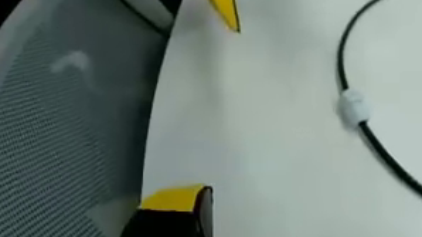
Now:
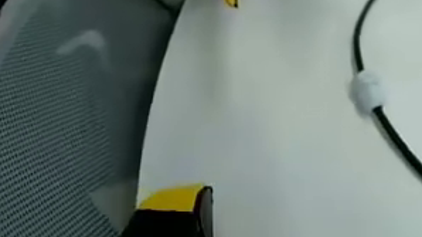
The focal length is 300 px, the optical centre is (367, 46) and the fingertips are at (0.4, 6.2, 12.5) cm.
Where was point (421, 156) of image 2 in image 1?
[404, 166]
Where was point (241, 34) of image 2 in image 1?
[233, 55]
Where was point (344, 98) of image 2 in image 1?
[330, 114]
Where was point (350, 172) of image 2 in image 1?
[340, 182]
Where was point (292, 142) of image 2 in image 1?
[285, 156]
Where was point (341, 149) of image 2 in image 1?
[331, 162]
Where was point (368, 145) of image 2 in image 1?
[354, 158]
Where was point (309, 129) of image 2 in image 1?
[300, 144]
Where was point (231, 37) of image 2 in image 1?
[224, 59]
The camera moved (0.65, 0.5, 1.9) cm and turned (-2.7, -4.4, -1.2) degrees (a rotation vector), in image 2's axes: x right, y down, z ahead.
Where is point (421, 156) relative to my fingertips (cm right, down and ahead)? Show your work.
In image 1: (404, 166)
Lens distortion: small
Without the rotation = (404, 166) rotated by (2.7, 4.4, 1.2) degrees = (424, 152)
Parallax in y = 152 - 156 = -4 px, too small to triangulate
Estimated depth ≈ 20.1 cm
Right of the camera ≈ 3.8 cm
Down from the camera ≈ 7.8 cm
Offset = (right, down, depth) - fingertips = (3.8, 7.8, 20.1) - (0.4, 6.2, 12.5) = (3.4, 1.6, 7.6) cm
If I closed now, would that point be between the fingertips? no
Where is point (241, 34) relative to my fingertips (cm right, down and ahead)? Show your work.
In image 1: (233, 55)
Lens distortion: too large to triangulate
Estimated depth ≈ 29.1 cm
Right of the camera ≈ -13.0 cm
Down from the camera ≈ -1.2 cm
Offset = (right, down, depth) - fingertips = (-13.0, -1.2, 29.1) - (0.4, 6.2, 12.5) = (-13.4, -7.4, 16.6) cm
If I closed now, would that point be between the fingertips? no
